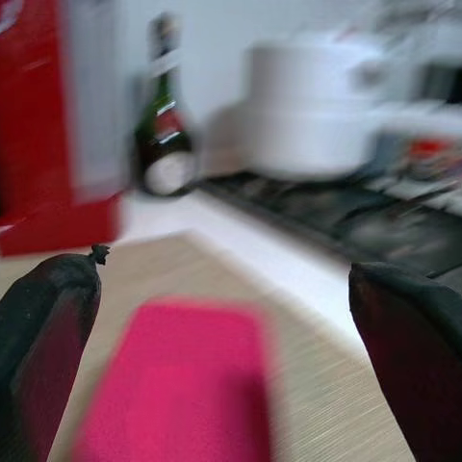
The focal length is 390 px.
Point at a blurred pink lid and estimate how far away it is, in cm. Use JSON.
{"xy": [181, 385], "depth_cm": 14.5}
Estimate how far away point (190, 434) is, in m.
0.13
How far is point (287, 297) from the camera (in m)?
0.33
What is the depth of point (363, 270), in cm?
9.3
